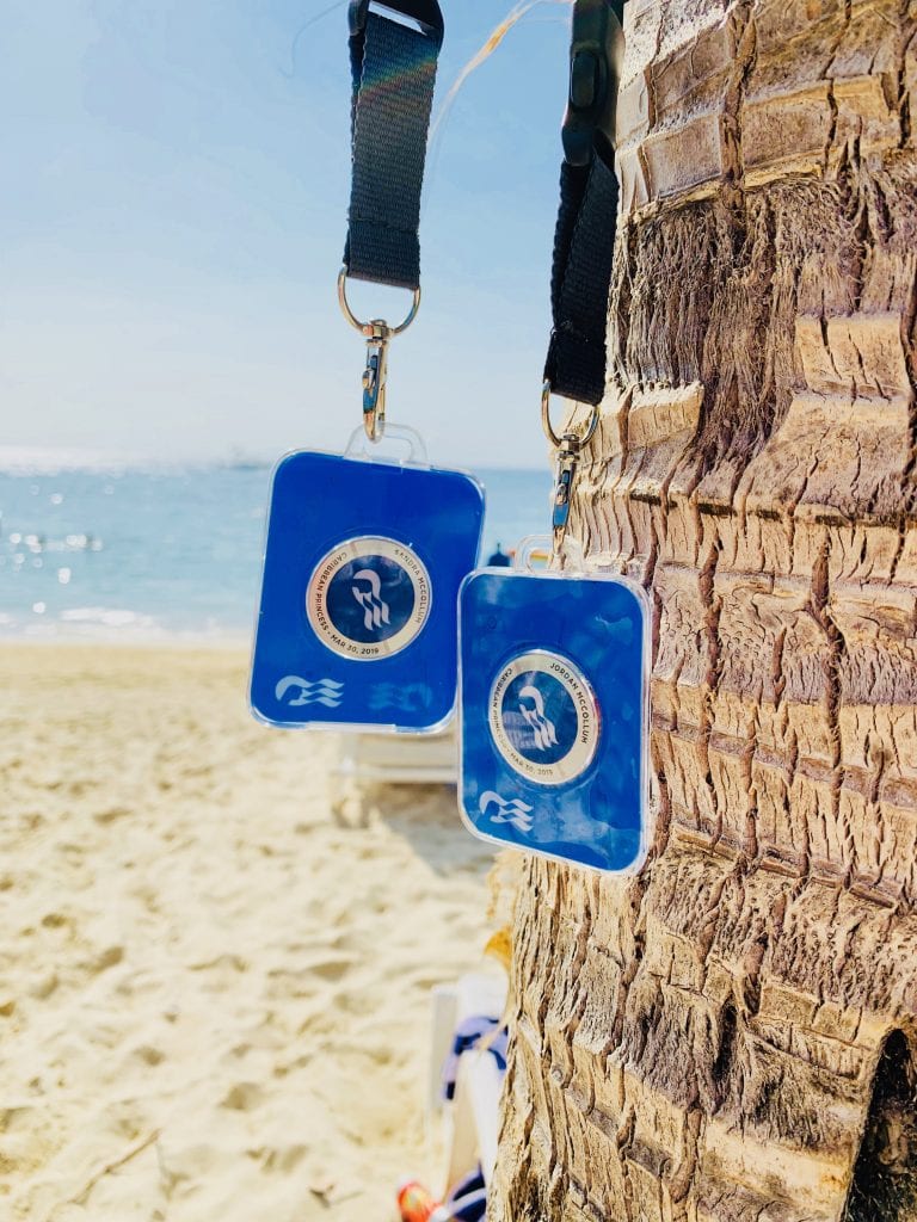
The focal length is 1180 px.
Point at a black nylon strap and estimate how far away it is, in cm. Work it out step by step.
Location: (580, 282)
Edge pixels: (573, 396), (596, 156)
Size in the image = √((596 − 573)² + (396 − 156)²) = 241 px
Real size ≈ 6.7 cm
Distance from the camera = focal length × real size / size in the image = 1180 × 6.7 / 241 = 32.8 cm
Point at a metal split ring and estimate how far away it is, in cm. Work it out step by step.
Location: (374, 323)
Edge pixels: (338, 298), (412, 321)
Size in the image = √((412 − 338)² + (321 − 298)²) = 77 px
Real size ≈ 2.3 cm
Distance from the camera = focal length × real size / size in the image = 1180 × 2.3 / 77 = 35.2 cm
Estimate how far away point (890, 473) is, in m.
0.27
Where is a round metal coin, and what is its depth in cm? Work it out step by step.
Location: (545, 717)
Edge pixels: (525, 653), (562, 783)
Size in the image = √((562 − 525)² + (783 − 653)²) = 135 px
Real size ≈ 3.5 cm
Distance from the camera = focal length × real size / size in the image = 1180 × 3.5 / 135 = 30.6 cm
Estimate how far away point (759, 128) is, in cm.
27.3
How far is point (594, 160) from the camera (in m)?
0.33
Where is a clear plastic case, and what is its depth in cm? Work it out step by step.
Location: (557, 714)
Edge pixels: (537, 541), (571, 861)
Size in the image = √((571 − 537)² + (861 − 541)²) = 322 px
Real size ≈ 8.2 cm
Distance from the camera = focal length × real size / size in the image = 1180 × 8.2 / 322 = 30.0 cm
